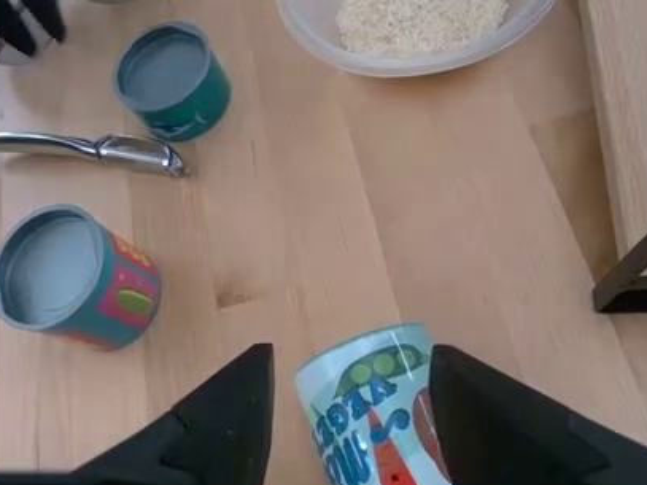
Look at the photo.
### To end up at the carrot-and-pea can @ column 361, row 384, should the green-labelled can @ column 170, row 80 be nudged left or right?
right

### Is the green-labelled can @ column 170, row 80 closer to the camera or farther from it than the carrot-and-pea can @ column 361, row 384?
farther

### To land on the green-labelled can @ column 170, row 80, should the carrot-and-pea can @ column 361, row 384 move up or down on screen?
up

